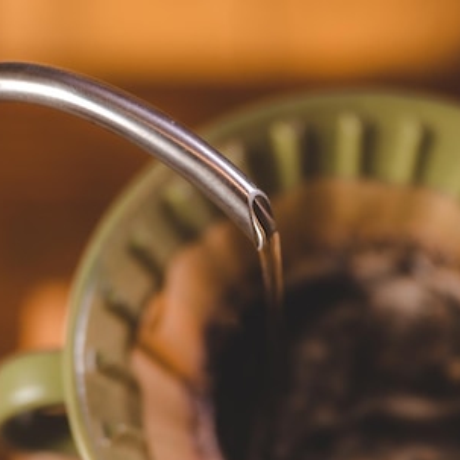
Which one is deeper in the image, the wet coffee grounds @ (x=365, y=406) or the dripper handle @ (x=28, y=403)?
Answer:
the wet coffee grounds
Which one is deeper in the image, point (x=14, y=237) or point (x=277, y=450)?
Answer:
point (x=14, y=237)
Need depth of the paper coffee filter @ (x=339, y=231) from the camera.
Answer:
33.1 centimetres
